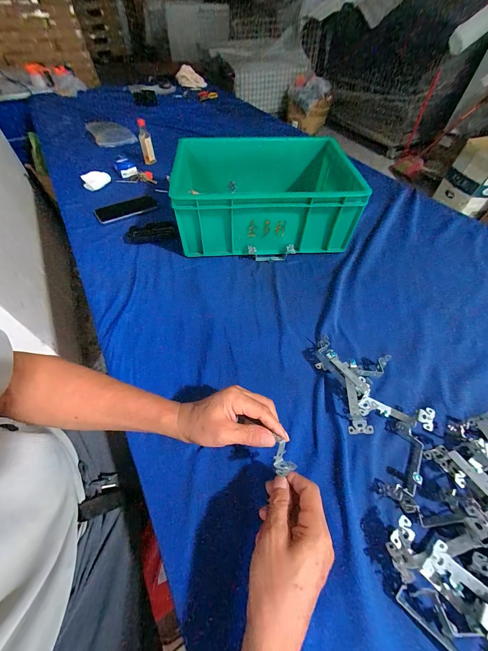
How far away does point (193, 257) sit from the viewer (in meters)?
0.581

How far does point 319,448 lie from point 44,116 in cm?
155.5

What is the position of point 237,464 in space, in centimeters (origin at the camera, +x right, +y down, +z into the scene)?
(-0.9, 19.1, 33.9)

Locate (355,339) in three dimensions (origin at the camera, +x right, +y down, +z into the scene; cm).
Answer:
(20.1, 2.5, 45.1)

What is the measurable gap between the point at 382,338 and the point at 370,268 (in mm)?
200

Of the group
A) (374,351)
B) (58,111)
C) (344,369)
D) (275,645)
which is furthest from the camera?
(58,111)

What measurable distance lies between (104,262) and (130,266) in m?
0.063

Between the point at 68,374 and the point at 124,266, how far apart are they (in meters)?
0.320

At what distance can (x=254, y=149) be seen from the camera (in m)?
0.671

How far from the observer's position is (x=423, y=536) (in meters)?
0.291

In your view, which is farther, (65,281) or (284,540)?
(65,281)

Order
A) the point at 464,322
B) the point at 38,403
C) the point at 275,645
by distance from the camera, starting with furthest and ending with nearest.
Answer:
the point at 464,322 > the point at 38,403 > the point at 275,645

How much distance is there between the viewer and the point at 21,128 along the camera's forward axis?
1.180 m

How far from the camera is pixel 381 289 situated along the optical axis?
0.544 meters

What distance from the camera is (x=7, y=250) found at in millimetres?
1095

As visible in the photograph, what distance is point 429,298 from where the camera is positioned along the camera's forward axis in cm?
53.2

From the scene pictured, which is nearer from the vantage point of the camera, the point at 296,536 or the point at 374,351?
the point at 296,536

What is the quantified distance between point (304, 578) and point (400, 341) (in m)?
0.385

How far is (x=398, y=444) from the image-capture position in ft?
1.162

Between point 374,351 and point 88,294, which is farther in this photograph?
point 88,294

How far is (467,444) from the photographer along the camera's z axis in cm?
32.7

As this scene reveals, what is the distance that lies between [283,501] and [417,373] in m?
0.308

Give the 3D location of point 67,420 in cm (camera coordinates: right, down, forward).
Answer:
(-22.2, 12.0, 31.2)
